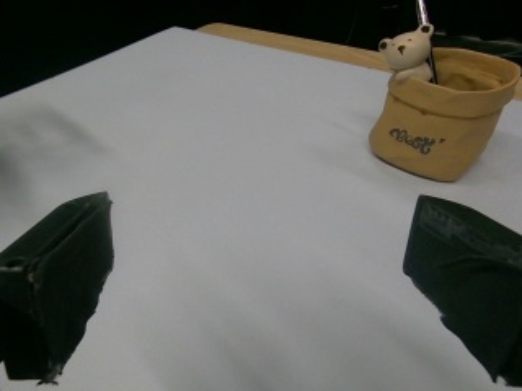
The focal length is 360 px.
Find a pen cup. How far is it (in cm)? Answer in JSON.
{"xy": [433, 129], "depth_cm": 24.9}
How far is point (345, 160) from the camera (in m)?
0.310
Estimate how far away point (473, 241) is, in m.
0.071
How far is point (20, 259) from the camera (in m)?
0.062
